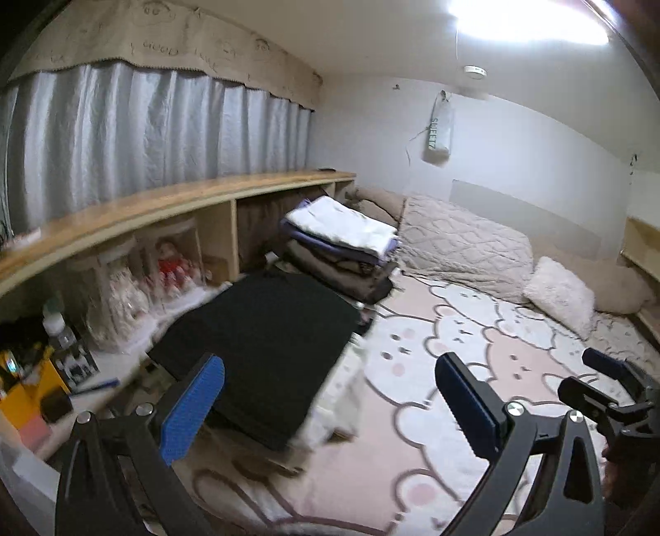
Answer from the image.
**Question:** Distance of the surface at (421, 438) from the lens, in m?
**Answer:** 0.366

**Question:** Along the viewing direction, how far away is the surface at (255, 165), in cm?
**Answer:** 103.1

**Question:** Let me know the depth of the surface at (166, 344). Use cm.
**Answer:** 30.6

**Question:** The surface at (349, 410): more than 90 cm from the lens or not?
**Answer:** No.

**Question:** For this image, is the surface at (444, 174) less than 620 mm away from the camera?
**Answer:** No.

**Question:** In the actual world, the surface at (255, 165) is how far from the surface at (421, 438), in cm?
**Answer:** 115.2

